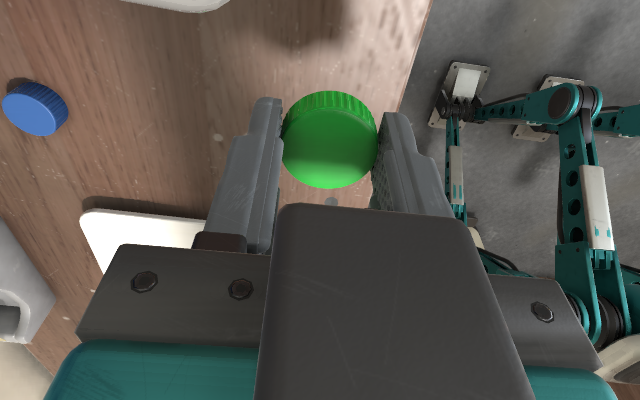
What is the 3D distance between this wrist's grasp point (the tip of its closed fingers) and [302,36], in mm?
88

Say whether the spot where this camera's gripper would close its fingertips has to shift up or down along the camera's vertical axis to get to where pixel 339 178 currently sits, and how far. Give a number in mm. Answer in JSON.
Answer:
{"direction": "down", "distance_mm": 19}

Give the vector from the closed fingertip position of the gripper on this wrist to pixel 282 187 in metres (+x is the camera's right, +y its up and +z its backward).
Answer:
(-0.034, -0.019, -0.137)

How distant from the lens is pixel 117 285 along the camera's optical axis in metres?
0.07

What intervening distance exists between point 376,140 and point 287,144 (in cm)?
3.5

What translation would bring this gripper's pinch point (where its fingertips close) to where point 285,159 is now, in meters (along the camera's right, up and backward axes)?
(-0.018, -0.012, 0.007)

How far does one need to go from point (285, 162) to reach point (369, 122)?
0.04 metres

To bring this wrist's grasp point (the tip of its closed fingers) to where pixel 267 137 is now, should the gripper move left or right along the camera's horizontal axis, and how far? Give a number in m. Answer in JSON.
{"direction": "left", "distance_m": 0.022}

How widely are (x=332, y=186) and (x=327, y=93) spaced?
0.130ft

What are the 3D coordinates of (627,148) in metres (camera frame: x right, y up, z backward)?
(1.018, 0.171, -1.198)

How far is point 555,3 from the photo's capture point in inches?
35.84

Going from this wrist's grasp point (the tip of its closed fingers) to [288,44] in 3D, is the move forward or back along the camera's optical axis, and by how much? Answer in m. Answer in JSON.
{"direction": "forward", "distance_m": 0.059}

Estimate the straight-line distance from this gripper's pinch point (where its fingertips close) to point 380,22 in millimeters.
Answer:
92

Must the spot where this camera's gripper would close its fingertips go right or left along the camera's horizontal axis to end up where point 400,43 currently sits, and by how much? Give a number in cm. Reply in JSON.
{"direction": "right", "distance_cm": 4.3}

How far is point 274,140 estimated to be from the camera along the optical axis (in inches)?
4.83

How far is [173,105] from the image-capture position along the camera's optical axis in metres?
0.24

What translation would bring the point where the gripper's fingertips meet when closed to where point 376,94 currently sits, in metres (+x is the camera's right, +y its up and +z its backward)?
(0.033, 0.040, -0.079)

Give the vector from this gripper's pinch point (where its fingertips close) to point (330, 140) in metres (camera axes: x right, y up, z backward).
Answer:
(0.000, -0.005, 0.014)

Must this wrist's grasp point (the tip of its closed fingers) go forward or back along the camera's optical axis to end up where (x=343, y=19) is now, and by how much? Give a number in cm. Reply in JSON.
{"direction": "forward", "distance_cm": 4.8}

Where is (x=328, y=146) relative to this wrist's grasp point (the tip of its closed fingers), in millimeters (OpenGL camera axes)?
(0, -7, 12)
